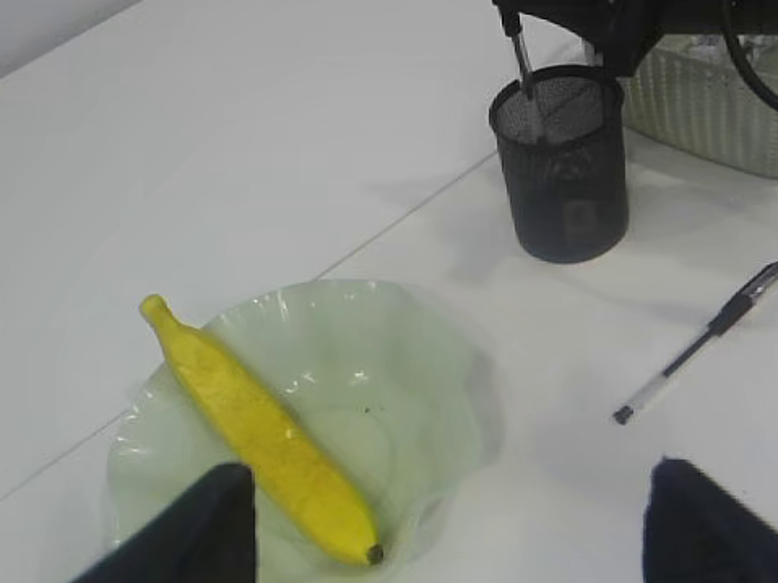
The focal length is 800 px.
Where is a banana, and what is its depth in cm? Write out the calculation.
Position in the image: (296, 473)
Edge pixels: (141, 305), (377, 562)
Size in the image = √((377 − 141)² + (562 − 305)²) = 349 px
Real size ≈ 19.7 cm
Depth = focal length × real size ÷ size in the image = 800 × 19.7 ÷ 349 = 45.2 cm
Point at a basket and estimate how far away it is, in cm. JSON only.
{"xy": [689, 103], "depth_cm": 55.3}
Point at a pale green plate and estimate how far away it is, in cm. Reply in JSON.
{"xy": [379, 375], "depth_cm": 51.2}
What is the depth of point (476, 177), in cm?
63.6
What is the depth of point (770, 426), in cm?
44.3
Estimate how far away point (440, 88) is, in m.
0.726
